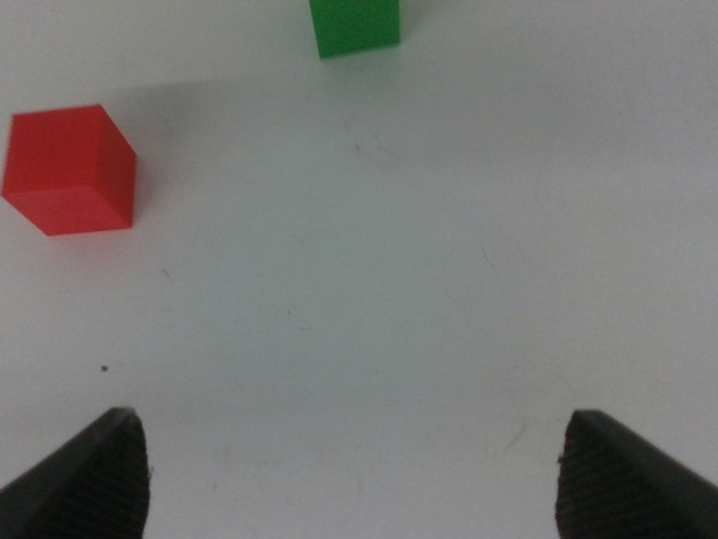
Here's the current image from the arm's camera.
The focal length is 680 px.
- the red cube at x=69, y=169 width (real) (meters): 0.072
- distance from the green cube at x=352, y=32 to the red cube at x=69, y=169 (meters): 0.181
